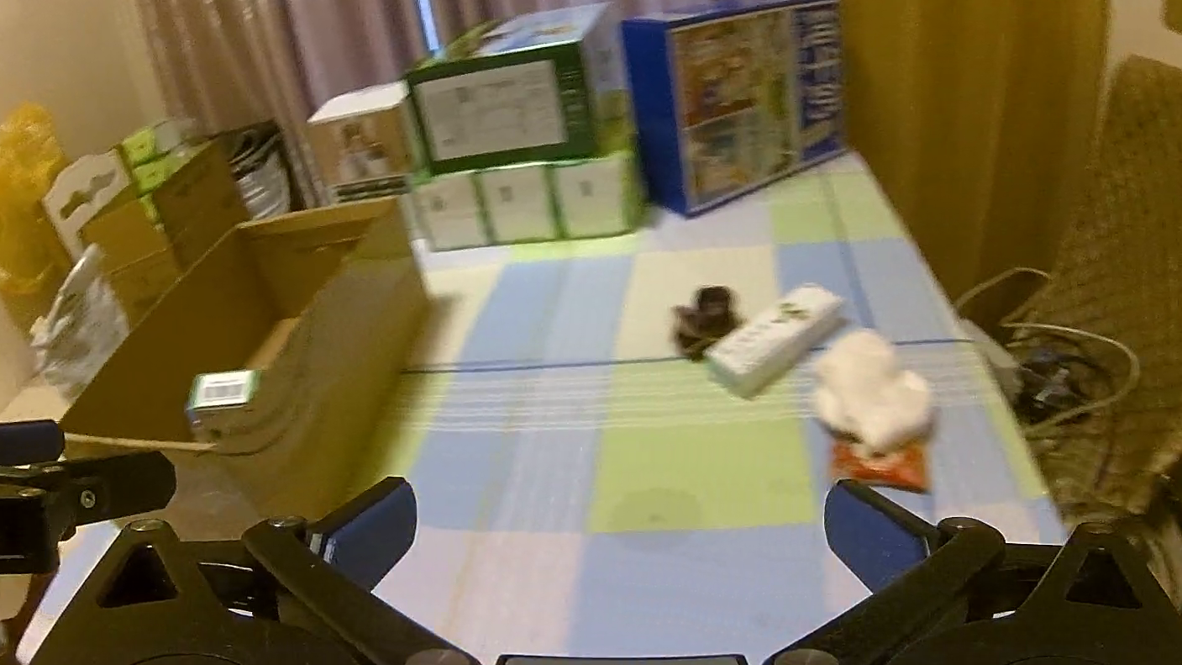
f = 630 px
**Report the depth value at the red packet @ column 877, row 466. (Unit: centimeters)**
about 38.1 cm

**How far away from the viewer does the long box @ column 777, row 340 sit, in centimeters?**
about 48.3 cm

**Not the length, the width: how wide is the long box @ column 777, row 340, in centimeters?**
about 5.1 cm

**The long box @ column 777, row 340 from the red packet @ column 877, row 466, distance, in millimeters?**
about 138 mm

